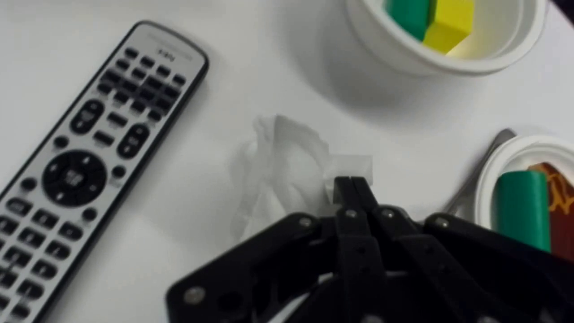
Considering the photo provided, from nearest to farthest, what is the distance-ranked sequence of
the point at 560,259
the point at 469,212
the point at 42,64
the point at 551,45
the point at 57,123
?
the point at 560,259 → the point at 57,123 → the point at 42,64 → the point at 469,212 → the point at 551,45

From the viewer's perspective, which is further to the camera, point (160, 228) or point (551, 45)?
point (551, 45)

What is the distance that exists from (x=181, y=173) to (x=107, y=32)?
0.345 ft

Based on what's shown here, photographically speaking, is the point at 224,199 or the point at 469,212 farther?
the point at 469,212

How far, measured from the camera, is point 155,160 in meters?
0.204

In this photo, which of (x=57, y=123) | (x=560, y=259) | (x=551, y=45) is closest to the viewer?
(x=560, y=259)

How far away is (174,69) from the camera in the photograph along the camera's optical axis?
19.9 centimetres

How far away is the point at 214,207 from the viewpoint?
0.676ft

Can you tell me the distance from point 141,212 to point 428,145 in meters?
0.209

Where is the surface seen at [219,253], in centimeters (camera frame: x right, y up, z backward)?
(-4.2, -5.5, -20.1)

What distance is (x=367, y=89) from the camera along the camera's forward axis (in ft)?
0.827

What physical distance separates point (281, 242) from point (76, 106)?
0.148 m

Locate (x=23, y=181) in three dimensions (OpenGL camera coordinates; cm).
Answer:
(-13.4, -1.0, -16.6)

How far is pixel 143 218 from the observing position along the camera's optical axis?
195 millimetres

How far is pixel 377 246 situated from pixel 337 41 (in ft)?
0.646

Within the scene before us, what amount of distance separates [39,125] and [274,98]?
14.3 cm

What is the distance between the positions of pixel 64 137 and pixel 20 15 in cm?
9.5

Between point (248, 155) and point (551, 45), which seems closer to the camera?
point (248, 155)

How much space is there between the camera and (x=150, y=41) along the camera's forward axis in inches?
7.83

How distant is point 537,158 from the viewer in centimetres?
26.5

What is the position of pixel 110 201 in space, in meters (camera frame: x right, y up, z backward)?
(-0.094, -0.020, -0.174)

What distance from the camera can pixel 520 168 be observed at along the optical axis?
10.30 inches

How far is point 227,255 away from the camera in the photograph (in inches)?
3.99
